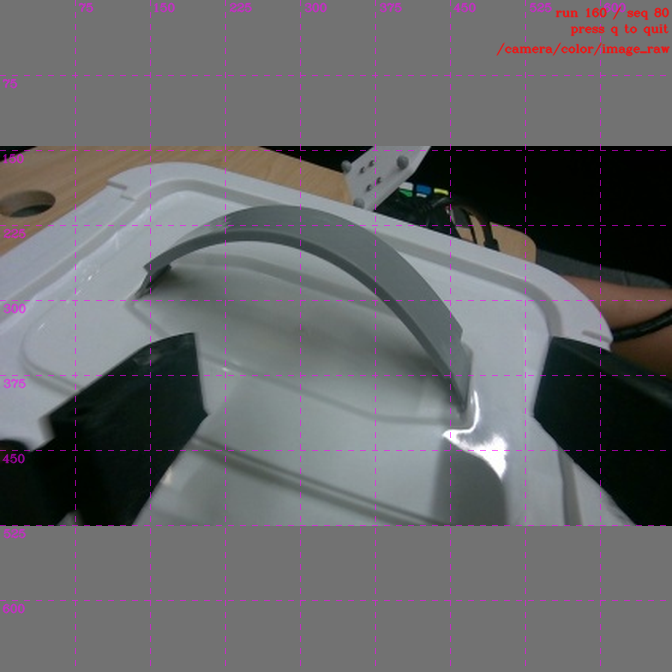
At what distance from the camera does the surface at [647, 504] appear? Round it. Approximately 6 cm
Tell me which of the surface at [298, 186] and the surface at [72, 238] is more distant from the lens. The surface at [298, 186]
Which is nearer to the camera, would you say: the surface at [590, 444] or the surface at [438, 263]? The surface at [590, 444]
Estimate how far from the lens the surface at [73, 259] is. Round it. Approximately 15 cm
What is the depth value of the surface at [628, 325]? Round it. Approximately 28 cm
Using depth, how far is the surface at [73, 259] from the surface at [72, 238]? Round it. Approximately 1 cm
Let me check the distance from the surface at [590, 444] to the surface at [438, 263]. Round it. Approximately 13 cm
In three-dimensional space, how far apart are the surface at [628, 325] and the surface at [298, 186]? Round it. Approximately 37 cm
